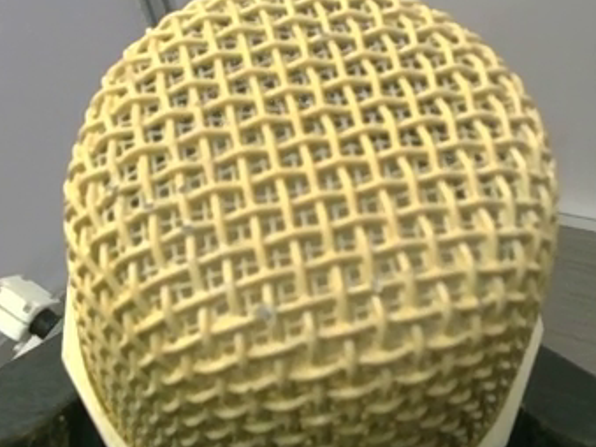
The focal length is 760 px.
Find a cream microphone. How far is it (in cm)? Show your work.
Location: (308, 190)
Opposite edges: (70, 278), (546, 284)
Size in the image = √((546 - 70)² + (284 - 278)²) = 476 px
True size ≈ 4.4 cm
Depth = focal length · true size / size in the image = 760 · 4.4 / 476 = 7.0 cm
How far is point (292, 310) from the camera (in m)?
0.060
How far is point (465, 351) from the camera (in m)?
0.064
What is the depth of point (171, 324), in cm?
6.2
